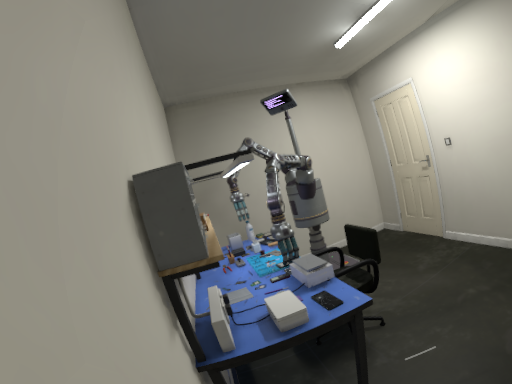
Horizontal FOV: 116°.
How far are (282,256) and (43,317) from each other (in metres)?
1.443

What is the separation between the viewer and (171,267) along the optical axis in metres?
0.710

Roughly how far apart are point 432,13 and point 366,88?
165.0cm

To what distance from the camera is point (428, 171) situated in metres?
2.653

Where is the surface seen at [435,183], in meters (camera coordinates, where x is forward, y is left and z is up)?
(2.582, -2.221, 0.105)

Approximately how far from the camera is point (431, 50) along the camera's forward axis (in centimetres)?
201.2

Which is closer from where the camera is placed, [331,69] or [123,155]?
[123,155]

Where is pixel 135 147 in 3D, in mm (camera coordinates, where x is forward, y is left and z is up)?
(891, 466, 172)

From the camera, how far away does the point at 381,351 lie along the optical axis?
4.303 ft

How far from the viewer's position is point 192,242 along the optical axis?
72.5 centimetres

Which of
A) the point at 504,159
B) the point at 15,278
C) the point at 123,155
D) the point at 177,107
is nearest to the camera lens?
the point at 15,278

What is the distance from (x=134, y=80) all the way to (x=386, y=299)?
248.1 cm

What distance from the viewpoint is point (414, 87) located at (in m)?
2.452

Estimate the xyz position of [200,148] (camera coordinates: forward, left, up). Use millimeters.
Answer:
(3181, 717, 562)

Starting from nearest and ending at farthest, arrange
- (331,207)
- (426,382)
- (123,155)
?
(123,155)
(426,382)
(331,207)

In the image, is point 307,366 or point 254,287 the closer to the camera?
point 254,287

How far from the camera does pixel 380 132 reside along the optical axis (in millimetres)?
3325

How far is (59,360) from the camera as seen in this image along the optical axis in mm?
164

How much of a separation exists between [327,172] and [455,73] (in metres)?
2.225

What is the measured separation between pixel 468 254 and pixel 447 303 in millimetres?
911

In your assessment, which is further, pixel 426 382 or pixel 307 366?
pixel 307 366

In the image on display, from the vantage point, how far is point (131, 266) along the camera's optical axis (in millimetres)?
513

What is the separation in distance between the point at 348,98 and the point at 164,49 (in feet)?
9.744
